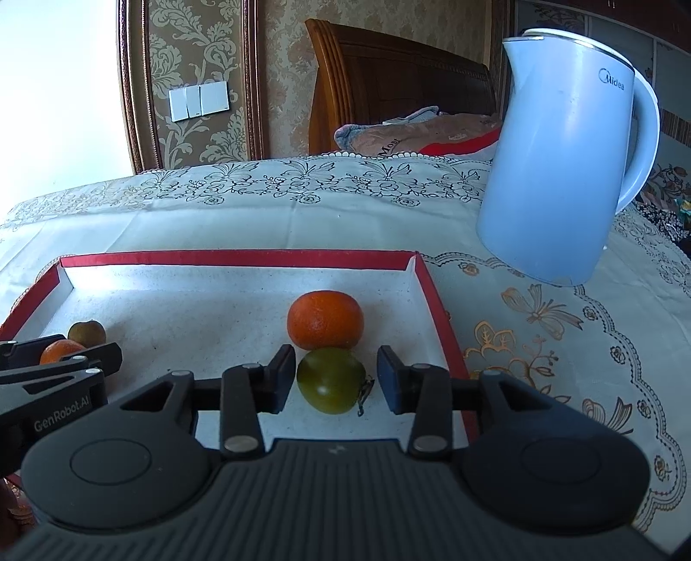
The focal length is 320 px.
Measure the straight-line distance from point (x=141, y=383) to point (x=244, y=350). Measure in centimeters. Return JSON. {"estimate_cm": 7}
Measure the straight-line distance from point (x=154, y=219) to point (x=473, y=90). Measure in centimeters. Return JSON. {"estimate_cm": 212}
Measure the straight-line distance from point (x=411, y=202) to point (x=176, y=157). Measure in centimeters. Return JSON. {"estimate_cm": 69}
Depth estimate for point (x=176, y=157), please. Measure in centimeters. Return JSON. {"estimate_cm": 76}
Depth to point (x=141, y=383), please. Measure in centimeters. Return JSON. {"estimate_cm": 17}
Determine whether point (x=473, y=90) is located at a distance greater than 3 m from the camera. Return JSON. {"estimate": false}
